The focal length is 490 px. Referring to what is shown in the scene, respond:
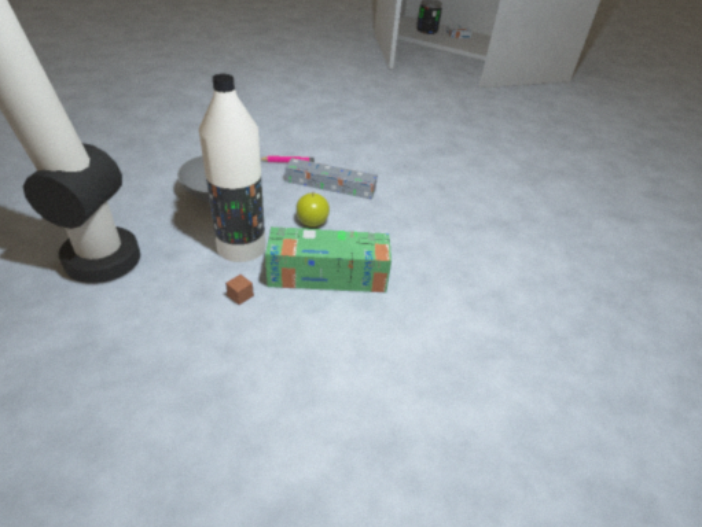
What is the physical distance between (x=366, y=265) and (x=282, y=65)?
1062 millimetres

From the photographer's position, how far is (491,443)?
63.9 cm

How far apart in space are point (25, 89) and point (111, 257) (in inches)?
10.78

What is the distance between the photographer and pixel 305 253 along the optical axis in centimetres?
79.4

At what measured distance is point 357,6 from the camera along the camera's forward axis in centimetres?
221.3

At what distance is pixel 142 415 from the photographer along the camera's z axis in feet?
2.107

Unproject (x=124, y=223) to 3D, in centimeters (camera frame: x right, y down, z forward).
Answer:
(-42.9, -7.6, 94.0)

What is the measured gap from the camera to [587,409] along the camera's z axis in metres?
0.689

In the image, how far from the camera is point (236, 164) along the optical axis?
751 mm

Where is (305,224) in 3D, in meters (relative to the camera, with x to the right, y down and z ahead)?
(-0.089, -0.076, 0.956)

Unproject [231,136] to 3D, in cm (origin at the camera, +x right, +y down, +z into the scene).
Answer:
(-17.5, -18.5, 72.5)

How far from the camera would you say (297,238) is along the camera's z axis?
82.2 cm

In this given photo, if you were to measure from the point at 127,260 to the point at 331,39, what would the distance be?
4.430ft

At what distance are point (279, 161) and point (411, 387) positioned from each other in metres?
0.657

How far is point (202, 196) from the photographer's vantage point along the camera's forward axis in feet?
3.154

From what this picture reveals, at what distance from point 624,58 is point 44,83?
208.6 centimetres

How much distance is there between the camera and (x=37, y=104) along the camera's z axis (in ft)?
2.153

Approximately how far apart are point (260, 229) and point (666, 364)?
28.09 inches
